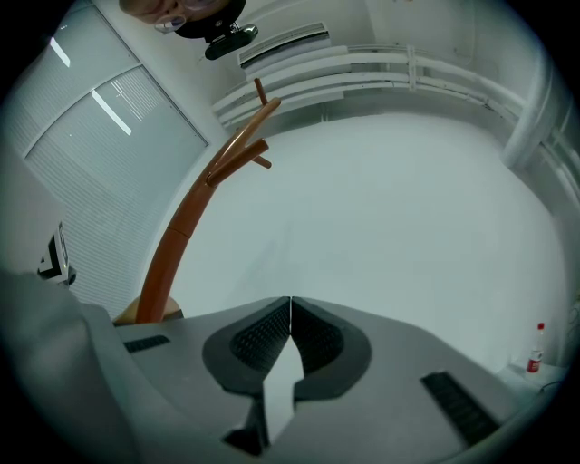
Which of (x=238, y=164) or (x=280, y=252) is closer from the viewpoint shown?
(x=238, y=164)

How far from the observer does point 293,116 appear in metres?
1.180

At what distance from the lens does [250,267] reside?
602mm

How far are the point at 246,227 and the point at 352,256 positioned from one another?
538mm

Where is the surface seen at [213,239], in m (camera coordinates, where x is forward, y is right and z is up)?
(0.769, -0.477, -0.054)

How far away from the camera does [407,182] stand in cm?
52.1

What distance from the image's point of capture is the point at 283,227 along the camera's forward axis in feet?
2.095

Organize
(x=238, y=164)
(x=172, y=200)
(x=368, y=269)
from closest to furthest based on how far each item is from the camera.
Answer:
(x=238, y=164)
(x=368, y=269)
(x=172, y=200)

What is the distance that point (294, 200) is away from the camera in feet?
2.255

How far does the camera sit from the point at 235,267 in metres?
0.630

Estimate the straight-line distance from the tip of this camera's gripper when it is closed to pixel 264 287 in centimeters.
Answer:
48.3

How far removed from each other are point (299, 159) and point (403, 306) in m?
0.920

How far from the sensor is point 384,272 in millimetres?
417

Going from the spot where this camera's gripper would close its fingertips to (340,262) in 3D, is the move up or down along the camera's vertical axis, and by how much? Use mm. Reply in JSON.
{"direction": "down", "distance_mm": 64}

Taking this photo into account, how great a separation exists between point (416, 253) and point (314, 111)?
1.492 meters

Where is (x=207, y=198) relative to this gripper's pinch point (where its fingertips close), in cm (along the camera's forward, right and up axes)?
(6.4, -11.1, 9.8)

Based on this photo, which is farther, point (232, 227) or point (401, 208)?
point (232, 227)

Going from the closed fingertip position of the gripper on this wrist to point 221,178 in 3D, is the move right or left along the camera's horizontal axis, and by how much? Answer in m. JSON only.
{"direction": "left", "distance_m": 0.088}

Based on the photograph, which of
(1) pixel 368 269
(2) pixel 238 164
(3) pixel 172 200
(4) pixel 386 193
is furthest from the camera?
(3) pixel 172 200

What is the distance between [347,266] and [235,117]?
59.14 inches

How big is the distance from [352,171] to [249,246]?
65.4cm

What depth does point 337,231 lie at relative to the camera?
1.777ft

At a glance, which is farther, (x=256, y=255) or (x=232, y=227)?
(x=232, y=227)

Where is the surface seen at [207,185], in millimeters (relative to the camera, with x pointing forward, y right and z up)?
(168, -116, 63)

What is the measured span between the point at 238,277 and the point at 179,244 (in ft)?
1.676

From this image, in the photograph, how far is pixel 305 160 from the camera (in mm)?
804

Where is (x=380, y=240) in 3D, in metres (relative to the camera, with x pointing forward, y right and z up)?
(0.468, 0.337, -0.037)
